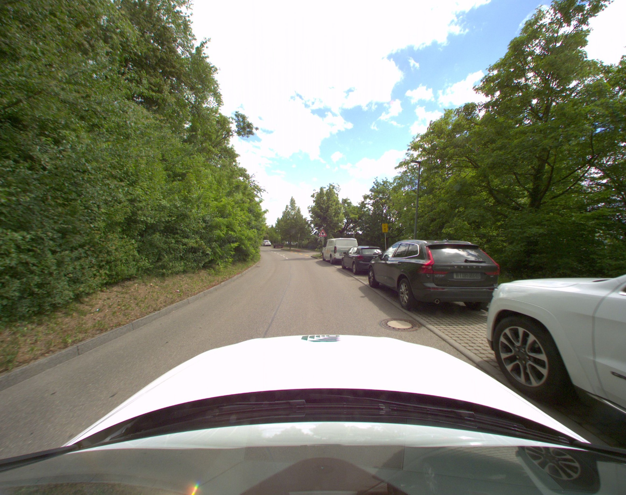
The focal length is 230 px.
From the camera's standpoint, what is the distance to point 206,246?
8.60m

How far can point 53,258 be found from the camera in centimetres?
372

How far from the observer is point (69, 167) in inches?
140

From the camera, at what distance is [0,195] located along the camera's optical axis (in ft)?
9.28

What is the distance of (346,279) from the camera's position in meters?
10.5

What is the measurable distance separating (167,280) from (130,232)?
1.81m

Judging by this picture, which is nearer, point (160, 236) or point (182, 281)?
point (160, 236)

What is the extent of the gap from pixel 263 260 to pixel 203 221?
14.0 m

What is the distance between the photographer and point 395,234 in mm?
47729

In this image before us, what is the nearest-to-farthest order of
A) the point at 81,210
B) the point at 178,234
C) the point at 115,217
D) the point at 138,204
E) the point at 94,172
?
the point at 94,172 < the point at 81,210 < the point at 115,217 < the point at 138,204 < the point at 178,234

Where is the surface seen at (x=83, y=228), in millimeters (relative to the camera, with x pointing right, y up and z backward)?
(-4341, 329, -4346)

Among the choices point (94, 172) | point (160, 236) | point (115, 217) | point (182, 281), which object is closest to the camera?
point (94, 172)

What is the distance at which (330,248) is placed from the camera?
18031 mm

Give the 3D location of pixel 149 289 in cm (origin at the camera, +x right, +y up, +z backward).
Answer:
(-425, -109, -594)

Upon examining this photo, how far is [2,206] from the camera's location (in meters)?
2.96

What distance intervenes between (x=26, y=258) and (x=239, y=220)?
7.90 meters

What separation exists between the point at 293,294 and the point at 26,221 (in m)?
5.64

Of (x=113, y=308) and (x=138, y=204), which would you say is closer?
(x=113, y=308)

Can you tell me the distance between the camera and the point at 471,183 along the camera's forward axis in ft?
39.0

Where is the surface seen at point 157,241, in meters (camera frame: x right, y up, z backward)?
(-4.60, 0.14, -6.74)

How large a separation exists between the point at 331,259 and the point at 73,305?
1459 centimetres

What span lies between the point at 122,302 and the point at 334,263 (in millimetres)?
14006

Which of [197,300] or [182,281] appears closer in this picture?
[197,300]
